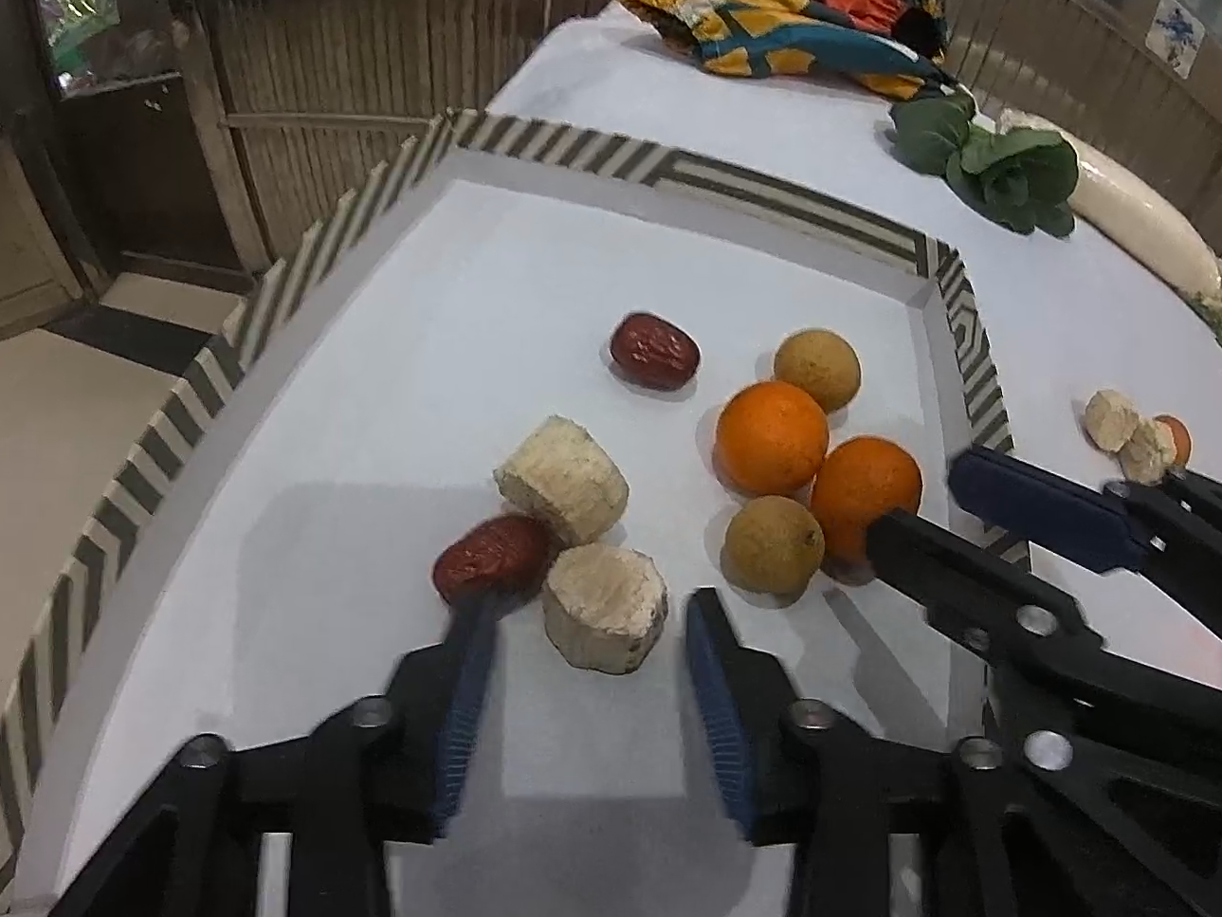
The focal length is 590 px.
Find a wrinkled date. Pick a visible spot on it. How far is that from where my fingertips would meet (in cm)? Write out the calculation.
Where the fingertips would meet: at (586, 619), depth: about 13.1 cm
Wrinkled date: at (493, 559), depth: about 12.8 cm
Ahead = object depth - fingertip depth = 12.8 - 13.1 = -0.3 cm
Right of the fingertips: about -2.1 cm
Down from the fingertips: about -1.4 cm
Distance = sqrt(ahead^2 + right^2 + down^2) = sqrt((-0.3)^2 + (-2.1)^2 + (-1.4)^2) = 2.5 cm
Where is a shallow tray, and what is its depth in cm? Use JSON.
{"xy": [785, 194], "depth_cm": 20.5}
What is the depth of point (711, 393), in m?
0.18
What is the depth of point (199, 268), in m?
1.21
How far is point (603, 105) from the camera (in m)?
0.30
